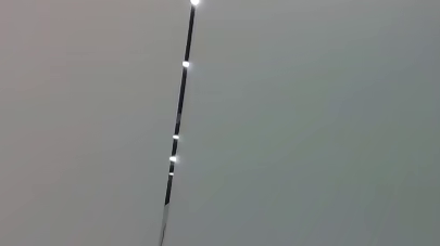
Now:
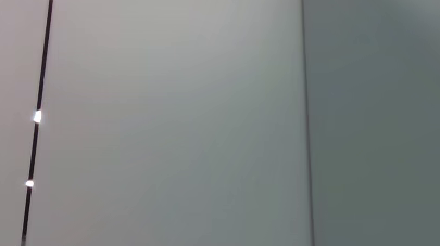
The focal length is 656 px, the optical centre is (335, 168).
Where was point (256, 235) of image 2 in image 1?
[408, 111]
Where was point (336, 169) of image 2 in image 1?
out of view
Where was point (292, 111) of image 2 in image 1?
out of view
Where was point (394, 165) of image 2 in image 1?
out of view
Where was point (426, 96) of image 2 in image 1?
out of view
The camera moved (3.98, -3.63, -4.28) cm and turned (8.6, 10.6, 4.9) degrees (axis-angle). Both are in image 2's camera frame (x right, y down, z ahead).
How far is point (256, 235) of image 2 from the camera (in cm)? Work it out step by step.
Same point in image 1: (408, 111)
Lens distortion: small
Corrected for the turn = (408, 111) rotated by (-8.6, -10.6, -4.9) degrees = (285, 209)
Parallax in x = 285 - 256 = 29 px
Pixels from centre = 285 - 335 = -50 px
Depth = (focal length * move right - pixels from centre * move ahead) / parallax = (656 * 3.98 - (-50) * (-4.28)) / 29 = (2610.88 - 214) / 29 = 2396.88 / 29 = 82.7 cm
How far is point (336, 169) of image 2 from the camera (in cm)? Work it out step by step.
Same point in image 1: out of view, so can't triangulate
Depth ≈ 84.4 cm
